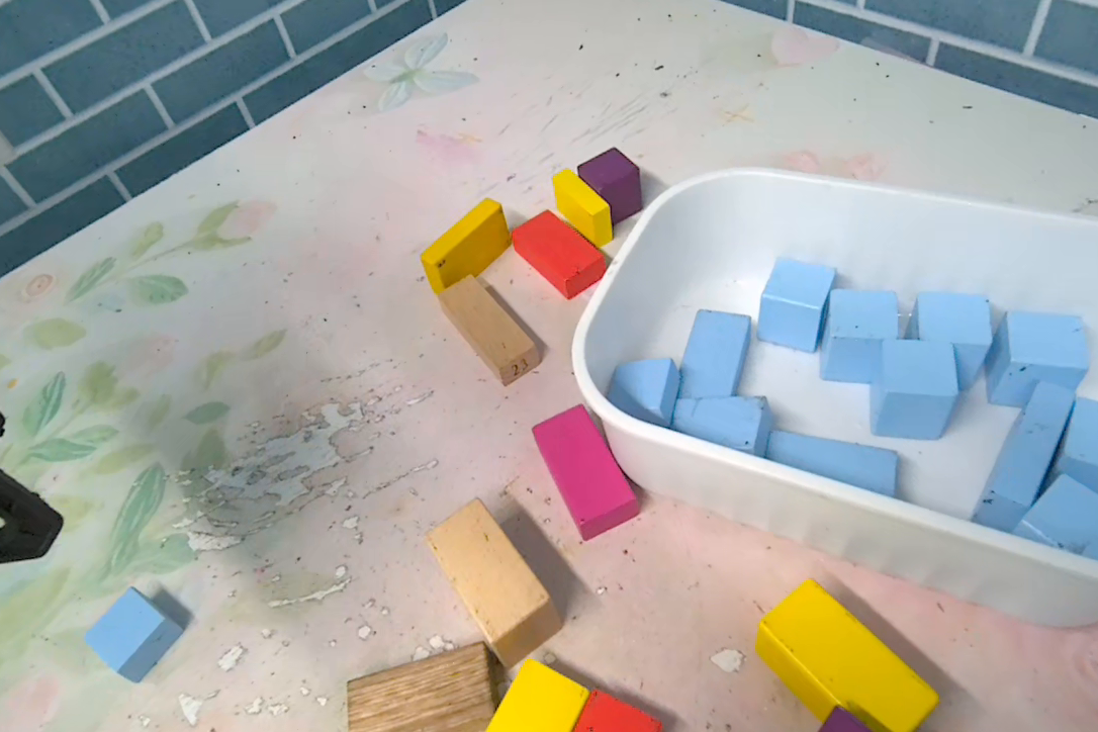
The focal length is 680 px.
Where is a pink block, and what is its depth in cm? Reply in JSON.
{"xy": [597, 495], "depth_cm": 31.6}
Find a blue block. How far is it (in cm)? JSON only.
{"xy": [1069, 521], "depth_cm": 25.7}
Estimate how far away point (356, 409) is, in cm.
38.9
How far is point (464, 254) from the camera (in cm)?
42.0
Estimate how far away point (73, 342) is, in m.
0.465
